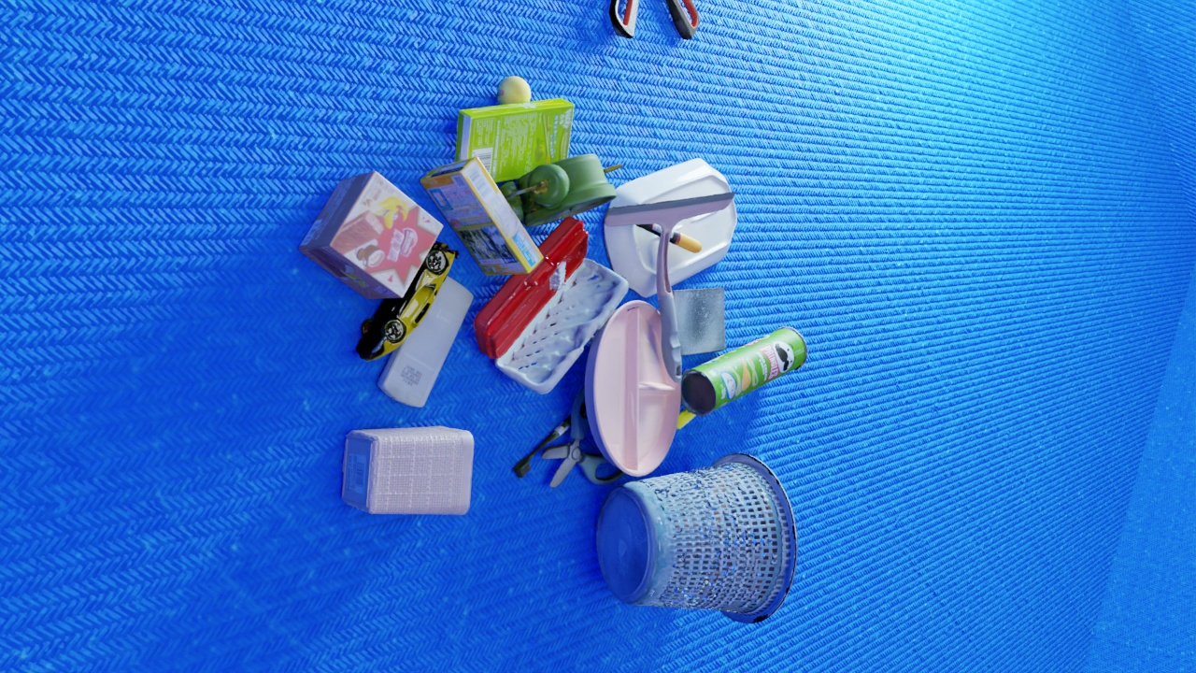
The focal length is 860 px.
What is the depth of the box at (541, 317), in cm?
102.8
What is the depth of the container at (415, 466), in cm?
90.8
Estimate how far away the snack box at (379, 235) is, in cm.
88.1
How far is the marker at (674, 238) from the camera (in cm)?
116.3
